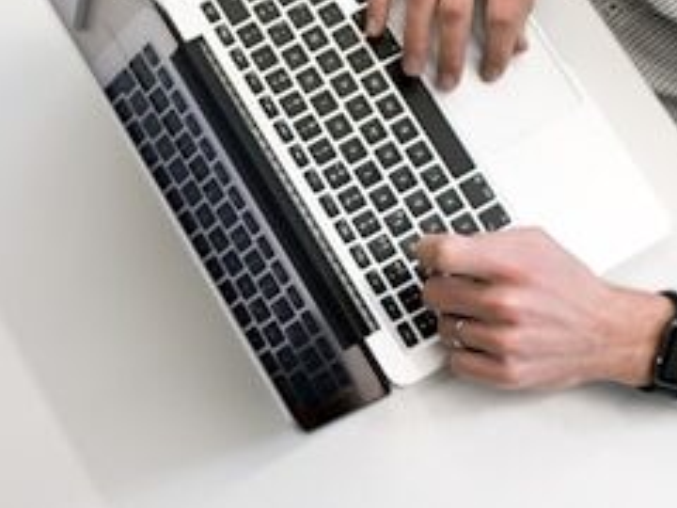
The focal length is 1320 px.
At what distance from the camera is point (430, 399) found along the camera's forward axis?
0.88m

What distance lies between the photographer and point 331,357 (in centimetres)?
77

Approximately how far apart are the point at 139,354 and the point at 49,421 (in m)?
0.07

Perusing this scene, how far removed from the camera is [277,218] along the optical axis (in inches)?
29.2

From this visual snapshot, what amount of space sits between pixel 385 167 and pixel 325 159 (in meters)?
0.04

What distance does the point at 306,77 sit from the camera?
88 cm

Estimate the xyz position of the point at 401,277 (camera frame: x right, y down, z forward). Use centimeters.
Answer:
(4, 2, 86)

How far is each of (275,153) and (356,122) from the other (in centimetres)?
6

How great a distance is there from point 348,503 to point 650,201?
0.28m

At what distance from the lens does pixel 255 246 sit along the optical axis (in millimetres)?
777

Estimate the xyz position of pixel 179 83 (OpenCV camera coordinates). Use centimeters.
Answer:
(-9, -10, 75)

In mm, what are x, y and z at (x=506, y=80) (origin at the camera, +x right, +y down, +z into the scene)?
(111, -116, 913)

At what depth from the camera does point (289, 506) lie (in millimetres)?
851

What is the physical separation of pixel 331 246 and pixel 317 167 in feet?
0.18

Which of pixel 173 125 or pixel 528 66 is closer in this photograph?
pixel 173 125

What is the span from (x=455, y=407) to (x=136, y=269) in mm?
227

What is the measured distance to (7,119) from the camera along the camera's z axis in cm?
88

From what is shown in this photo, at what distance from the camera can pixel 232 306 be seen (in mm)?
809

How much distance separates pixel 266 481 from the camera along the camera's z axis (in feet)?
2.80
